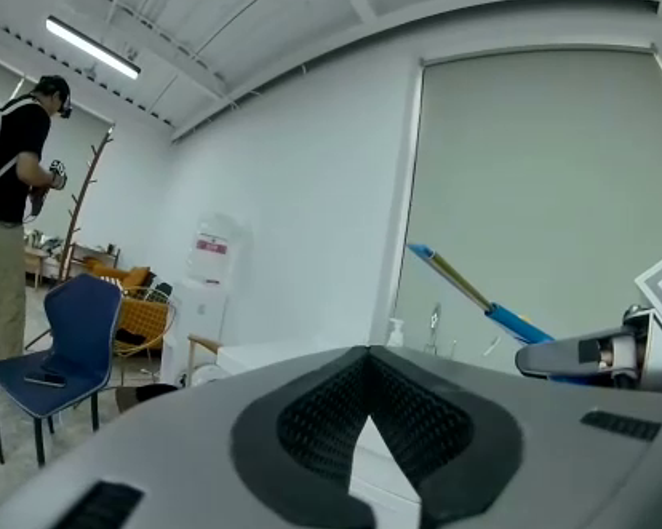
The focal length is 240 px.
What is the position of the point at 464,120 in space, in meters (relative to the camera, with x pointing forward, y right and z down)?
(0.997, 0.684, -0.744)

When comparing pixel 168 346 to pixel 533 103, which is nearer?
pixel 533 103

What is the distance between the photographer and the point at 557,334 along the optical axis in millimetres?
681

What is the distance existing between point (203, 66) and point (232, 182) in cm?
145.4

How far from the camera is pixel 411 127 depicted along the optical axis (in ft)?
3.675

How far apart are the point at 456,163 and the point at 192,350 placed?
1.560 metres

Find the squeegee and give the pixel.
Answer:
(480, 298)

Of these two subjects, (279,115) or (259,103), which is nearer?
(279,115)

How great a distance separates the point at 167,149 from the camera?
3.321 m

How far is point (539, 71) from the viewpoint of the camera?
74.8 cm

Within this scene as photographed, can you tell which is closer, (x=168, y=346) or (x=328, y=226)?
(x=328, y=226)

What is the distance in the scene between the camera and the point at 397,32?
1.179 m

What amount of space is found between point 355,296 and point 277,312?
1.604 feet

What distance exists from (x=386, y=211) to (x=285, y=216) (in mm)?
648

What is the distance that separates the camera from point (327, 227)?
120.6cm

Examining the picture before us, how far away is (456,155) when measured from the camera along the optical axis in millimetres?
1009

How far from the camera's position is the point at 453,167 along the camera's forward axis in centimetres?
101.3

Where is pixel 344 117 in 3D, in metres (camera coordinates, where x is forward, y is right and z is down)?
(1.289, 0.063, -0.882)
